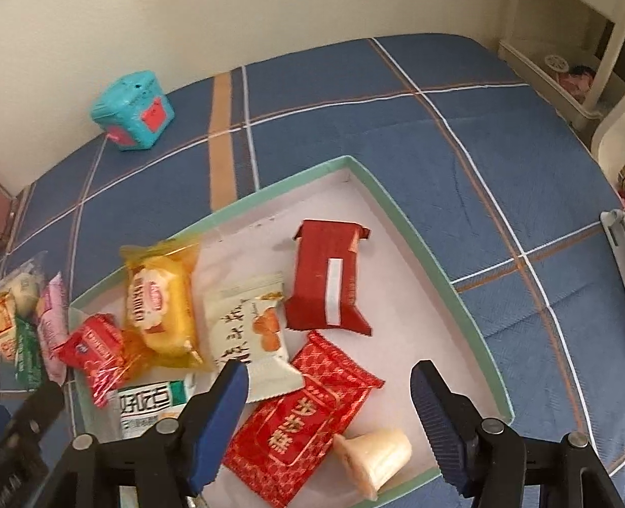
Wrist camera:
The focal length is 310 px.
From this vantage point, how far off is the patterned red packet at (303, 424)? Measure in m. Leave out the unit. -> 0.173
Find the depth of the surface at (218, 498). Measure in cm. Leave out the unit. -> 16.4
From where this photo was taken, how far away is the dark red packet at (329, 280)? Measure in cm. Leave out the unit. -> 19.9
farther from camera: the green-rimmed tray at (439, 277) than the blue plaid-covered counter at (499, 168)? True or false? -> False
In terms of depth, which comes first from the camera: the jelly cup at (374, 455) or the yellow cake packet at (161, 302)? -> jelly cup
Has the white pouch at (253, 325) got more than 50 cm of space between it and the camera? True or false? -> False
